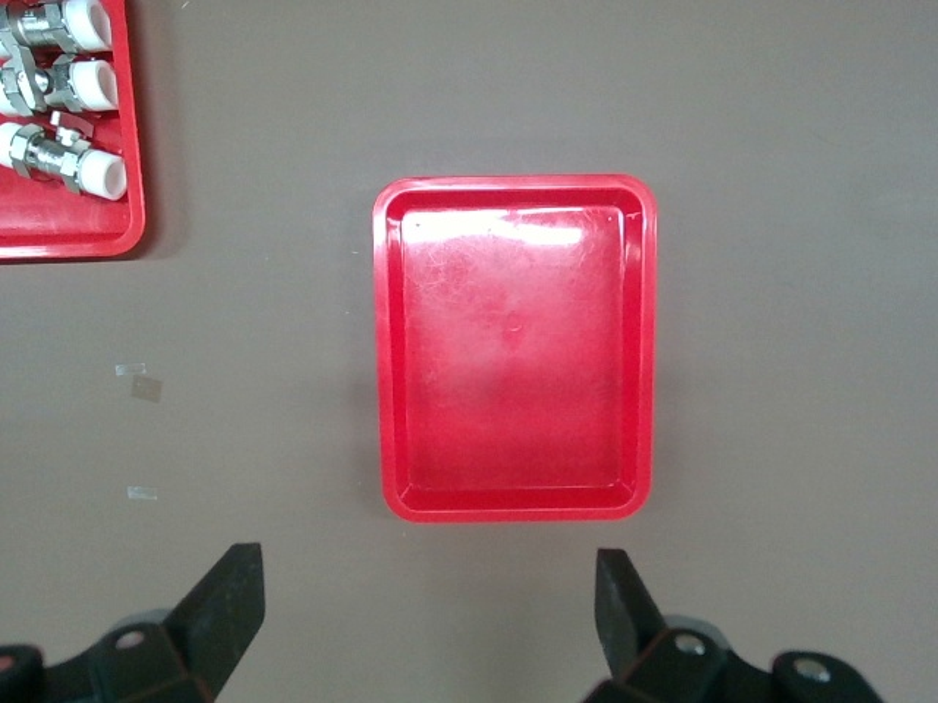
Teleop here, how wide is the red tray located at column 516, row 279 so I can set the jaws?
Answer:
26.4 cm.
